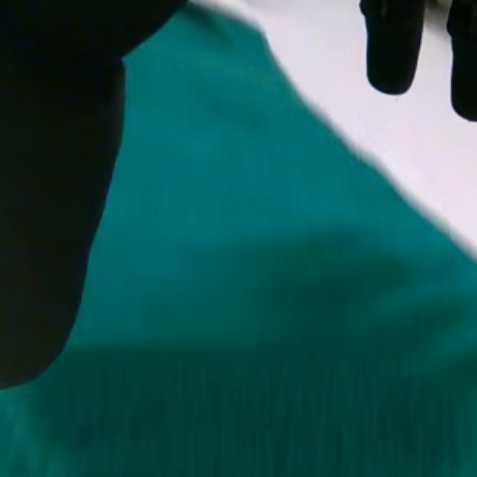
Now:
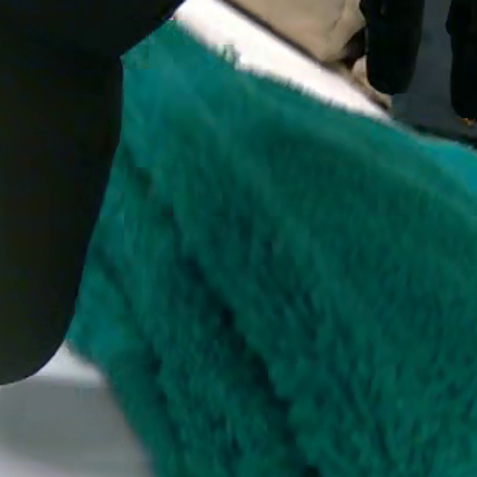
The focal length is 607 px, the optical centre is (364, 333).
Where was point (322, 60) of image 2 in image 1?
out of view
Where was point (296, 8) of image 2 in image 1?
out of view
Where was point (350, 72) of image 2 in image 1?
out of view
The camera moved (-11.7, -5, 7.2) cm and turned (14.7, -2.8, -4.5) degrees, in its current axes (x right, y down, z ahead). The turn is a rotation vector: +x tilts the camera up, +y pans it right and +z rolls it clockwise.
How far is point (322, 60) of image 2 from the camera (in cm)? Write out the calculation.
In image 1: out of view, so can't triangulate
Depth ~ 56.1 cm
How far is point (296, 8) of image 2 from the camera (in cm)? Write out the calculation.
In image 1: out of view, so can't triangulate
Depth ~ 53.5 cm
